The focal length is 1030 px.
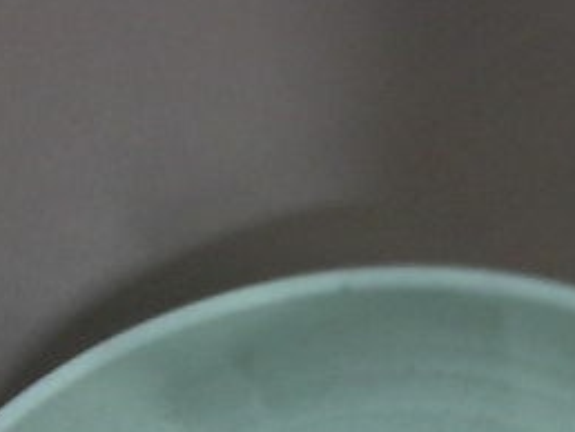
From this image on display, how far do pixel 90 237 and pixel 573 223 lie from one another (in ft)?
0.276

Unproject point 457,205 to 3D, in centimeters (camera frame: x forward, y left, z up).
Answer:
(17.9, -3.0, 0.2)

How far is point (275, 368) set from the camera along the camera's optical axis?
6.99 inches

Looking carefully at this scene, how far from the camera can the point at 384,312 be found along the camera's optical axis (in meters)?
0.166

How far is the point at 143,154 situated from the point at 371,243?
4.1 centimetres

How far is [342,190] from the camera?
180 mm

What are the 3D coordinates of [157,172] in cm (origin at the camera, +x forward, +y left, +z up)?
(18.2, 2.2, 0.7)

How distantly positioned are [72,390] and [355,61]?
0.071 metres

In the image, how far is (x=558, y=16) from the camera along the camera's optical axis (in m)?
0.174

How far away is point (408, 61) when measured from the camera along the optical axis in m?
0.176

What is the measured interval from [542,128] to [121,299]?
0.260 ft

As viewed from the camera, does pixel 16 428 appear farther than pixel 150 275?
No

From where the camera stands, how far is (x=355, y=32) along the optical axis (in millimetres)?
176

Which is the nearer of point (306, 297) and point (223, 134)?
point (306, 297)

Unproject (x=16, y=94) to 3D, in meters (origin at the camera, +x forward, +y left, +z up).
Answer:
(0.181, 0.044, 0.020)

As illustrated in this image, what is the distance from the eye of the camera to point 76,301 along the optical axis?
7.32 inches

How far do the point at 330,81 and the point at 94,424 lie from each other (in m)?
0.070

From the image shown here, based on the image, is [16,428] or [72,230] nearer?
[16,428]

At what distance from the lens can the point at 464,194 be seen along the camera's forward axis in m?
0.179

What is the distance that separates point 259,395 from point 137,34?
0.209 feet

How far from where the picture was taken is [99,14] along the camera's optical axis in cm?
17.8
